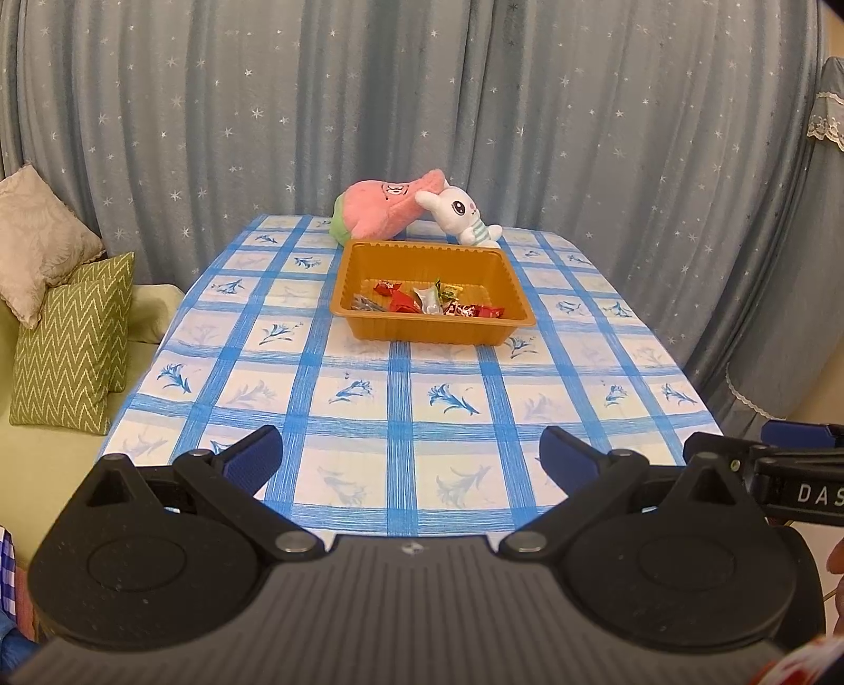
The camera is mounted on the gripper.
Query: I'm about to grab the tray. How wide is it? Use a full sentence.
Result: The tray is approximately 27.2 cm in width.
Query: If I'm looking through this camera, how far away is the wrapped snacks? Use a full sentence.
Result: The wrapped snacks sit 58.6 cm from the camera.
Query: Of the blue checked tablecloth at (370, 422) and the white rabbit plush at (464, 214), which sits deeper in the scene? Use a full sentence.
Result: In terms of distance to the camera, between the blue checked tablecloth and the white rabbit plush at (464, 214) the larger belongs to the white rabbit plush.
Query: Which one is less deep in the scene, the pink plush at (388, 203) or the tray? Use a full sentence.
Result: Of the pink plush at (388, 203) and the tray, the camera is closer to the tray.
